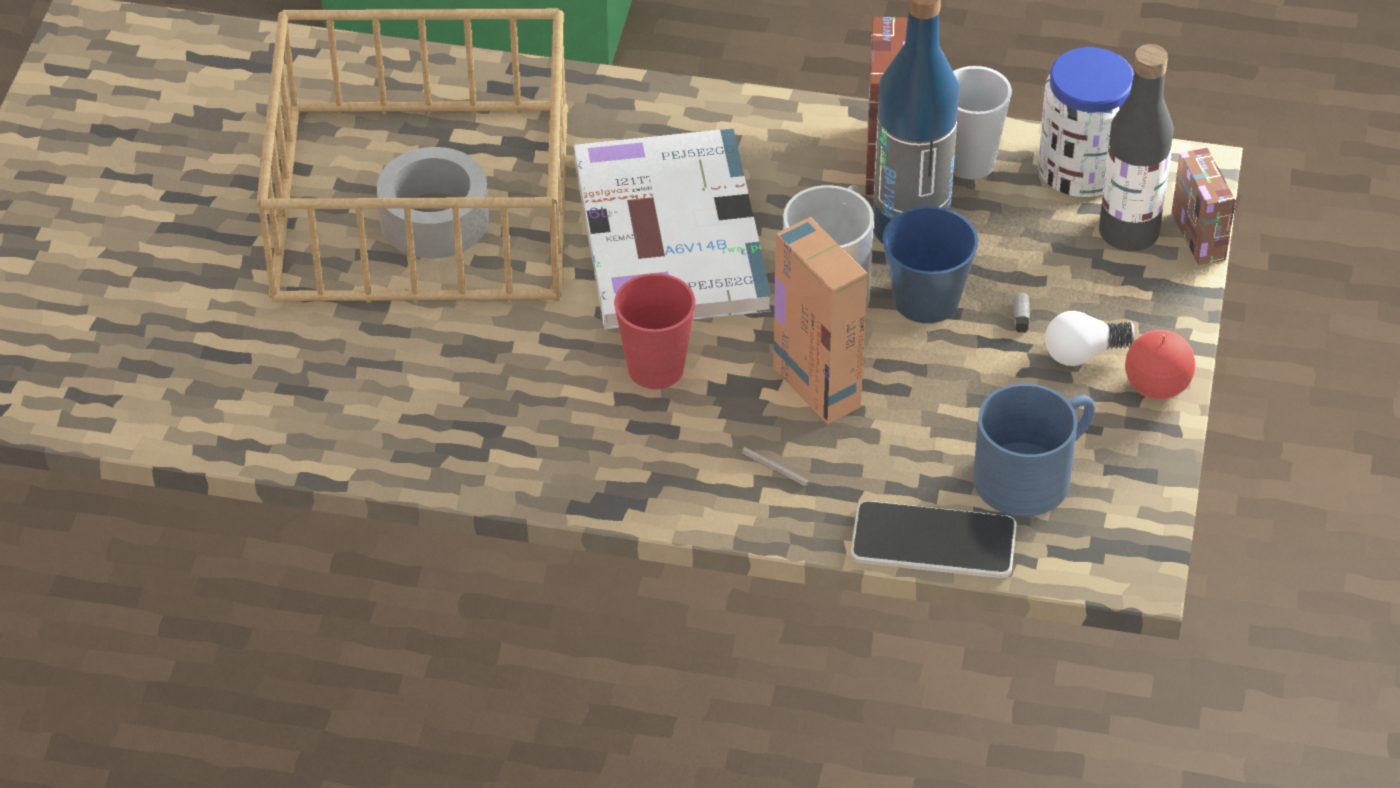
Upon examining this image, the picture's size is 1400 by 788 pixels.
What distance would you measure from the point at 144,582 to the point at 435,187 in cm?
90.7

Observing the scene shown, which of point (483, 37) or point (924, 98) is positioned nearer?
point (924, 98)

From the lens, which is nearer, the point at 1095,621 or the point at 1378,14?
the point at 1095,621

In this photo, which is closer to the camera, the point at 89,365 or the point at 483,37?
the point at 89,365

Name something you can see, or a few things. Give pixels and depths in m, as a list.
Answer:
- book (673, 219): 3.346 m

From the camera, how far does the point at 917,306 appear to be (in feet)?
10.689

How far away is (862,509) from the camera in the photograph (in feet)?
10.207

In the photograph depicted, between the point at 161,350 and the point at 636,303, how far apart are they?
459 mm

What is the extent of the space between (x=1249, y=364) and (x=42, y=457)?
173.8cm

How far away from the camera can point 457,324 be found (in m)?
3.280

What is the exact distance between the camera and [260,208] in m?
3.205

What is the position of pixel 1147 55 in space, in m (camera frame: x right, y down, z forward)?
(0.419, -0.317, 3.193)

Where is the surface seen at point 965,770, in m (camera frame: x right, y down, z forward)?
(0.303, 0.430, 3.896)

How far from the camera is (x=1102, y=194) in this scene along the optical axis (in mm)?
3389

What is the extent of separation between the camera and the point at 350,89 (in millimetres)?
3504

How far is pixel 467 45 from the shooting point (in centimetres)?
341.2

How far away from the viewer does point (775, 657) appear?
400.6 centimetres

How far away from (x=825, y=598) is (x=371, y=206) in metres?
1.064
